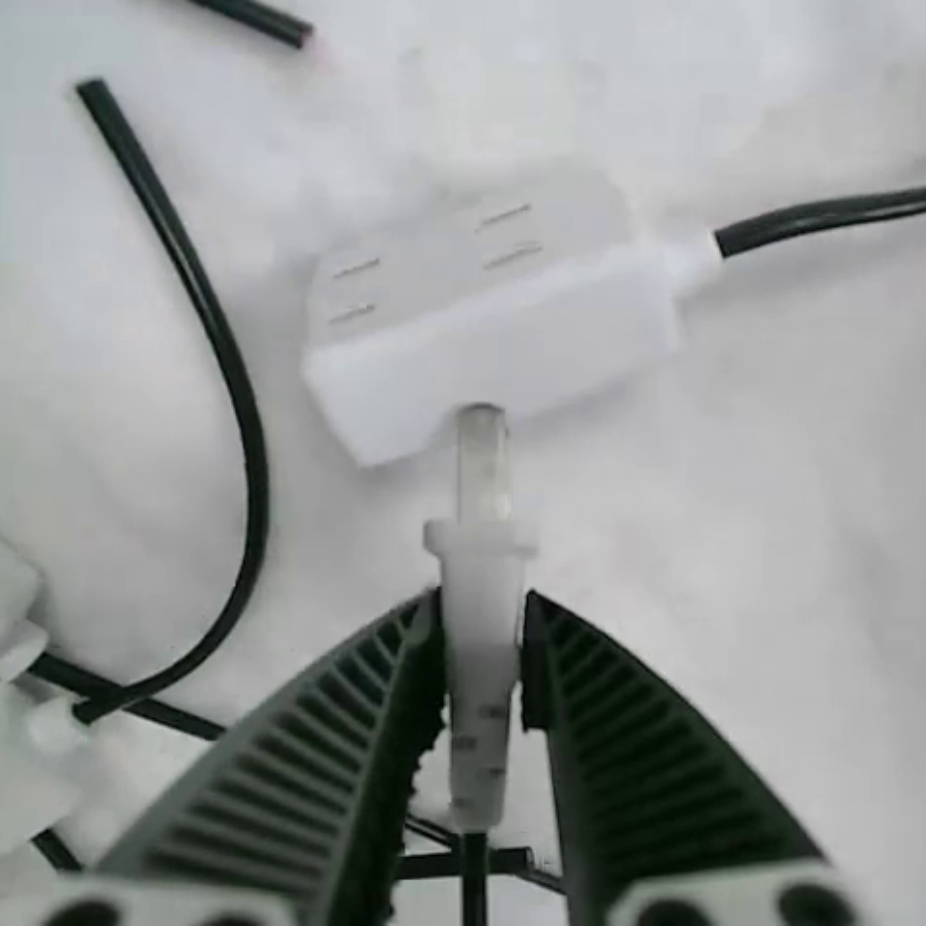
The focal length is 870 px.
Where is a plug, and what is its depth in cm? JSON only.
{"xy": [523, 298], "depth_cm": 10.5}
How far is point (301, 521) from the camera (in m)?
0.151
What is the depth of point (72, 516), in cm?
14.9
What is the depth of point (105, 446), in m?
0.142
